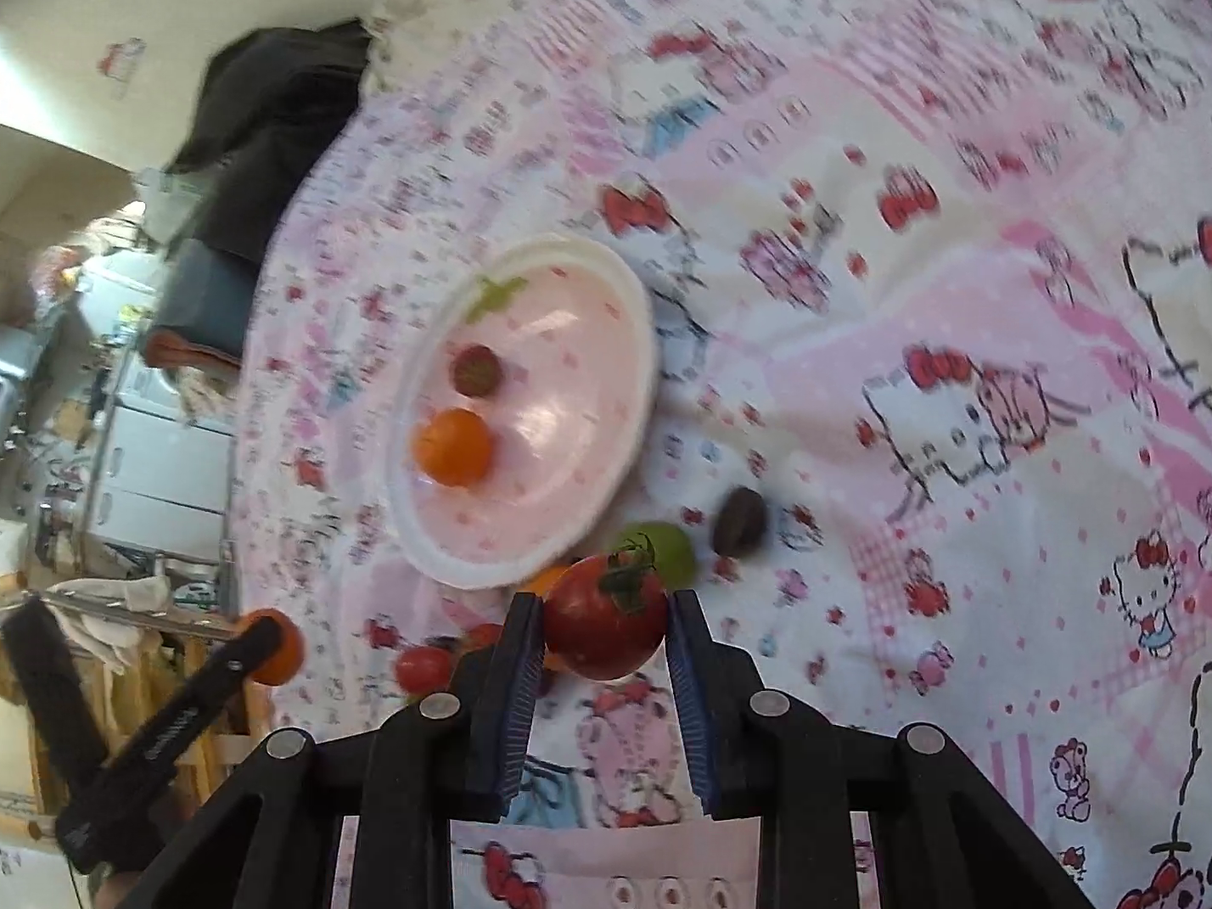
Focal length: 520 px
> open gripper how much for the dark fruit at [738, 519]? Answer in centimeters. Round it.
Something like 2 centimeters.
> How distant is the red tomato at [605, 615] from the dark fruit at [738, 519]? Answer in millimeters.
Approximately 87 millimeters.
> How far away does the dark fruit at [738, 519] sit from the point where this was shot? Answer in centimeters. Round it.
Depth: 18 centimeters.
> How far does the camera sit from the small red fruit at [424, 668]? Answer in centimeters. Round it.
About 23 centimeters.
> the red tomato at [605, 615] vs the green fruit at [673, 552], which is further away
The green fruit, by depth.
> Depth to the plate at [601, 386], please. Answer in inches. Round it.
10 inches or so.
